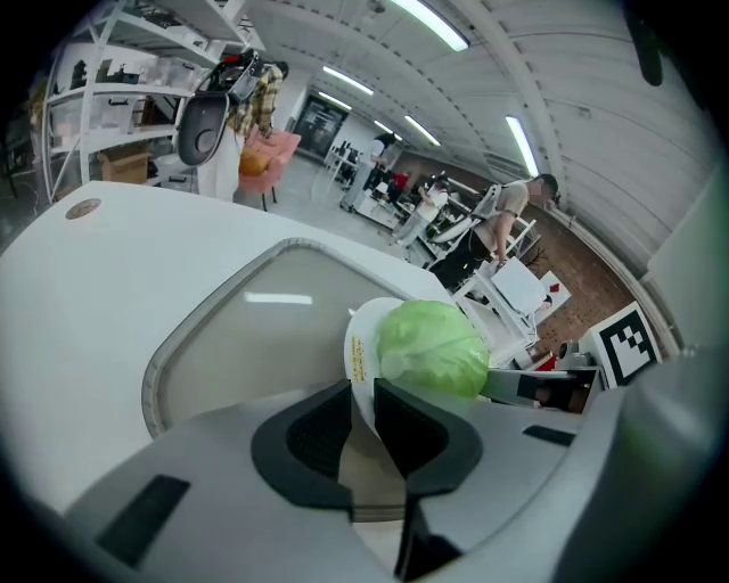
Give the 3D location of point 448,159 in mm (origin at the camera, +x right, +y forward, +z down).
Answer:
(2403, 3928, -3781)

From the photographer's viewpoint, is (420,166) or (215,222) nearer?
(215,222)

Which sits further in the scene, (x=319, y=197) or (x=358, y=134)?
(x=358, y=134)

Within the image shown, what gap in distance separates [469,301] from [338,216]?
2.273 meters

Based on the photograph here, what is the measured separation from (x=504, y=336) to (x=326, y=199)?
327.6cm

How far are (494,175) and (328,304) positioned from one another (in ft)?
16.310

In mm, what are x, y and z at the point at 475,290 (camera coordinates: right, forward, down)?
(1853, 2577, -11)

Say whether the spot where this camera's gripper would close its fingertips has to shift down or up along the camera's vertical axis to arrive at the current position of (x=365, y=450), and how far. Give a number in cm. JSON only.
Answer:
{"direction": "down", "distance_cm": 6.1}

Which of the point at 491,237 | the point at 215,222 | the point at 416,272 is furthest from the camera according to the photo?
the point at 491,237

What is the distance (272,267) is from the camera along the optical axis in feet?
0.558

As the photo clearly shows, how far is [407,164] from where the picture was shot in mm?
4880

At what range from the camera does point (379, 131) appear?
4193mm

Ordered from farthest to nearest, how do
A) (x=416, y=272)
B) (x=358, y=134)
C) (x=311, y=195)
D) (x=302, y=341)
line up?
(x=358, y=134) → (x=311, y=195) → (x=416, y=272) → (x=302, y=341)

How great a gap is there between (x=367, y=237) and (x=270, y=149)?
176.6cm

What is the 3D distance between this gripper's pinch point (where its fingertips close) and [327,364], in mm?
44

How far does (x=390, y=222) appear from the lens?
11.384 ft

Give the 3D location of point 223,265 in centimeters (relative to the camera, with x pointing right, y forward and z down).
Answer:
(-13.8, 14.1, -2.5)

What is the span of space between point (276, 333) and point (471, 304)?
1.374 meters

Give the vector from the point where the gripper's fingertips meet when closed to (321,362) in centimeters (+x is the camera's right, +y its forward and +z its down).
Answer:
(-4.2, 2.0, 0.4)

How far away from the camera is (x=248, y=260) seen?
6.40 inches

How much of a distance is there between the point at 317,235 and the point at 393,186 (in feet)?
17.222

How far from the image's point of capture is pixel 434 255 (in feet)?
12.984

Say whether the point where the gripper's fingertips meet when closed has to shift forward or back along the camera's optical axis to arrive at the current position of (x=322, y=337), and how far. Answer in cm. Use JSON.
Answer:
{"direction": "forward", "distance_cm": 3.7}

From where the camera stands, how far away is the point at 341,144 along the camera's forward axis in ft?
14.466

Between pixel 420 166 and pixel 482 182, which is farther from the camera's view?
pixel 420 166

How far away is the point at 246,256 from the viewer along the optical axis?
6.46 inches

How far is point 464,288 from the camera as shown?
1177 millimetres
